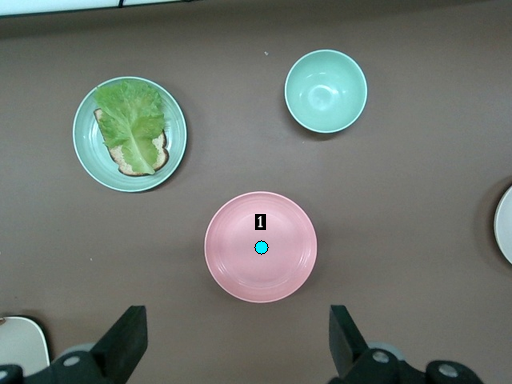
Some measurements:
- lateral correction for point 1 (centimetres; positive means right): 1.4
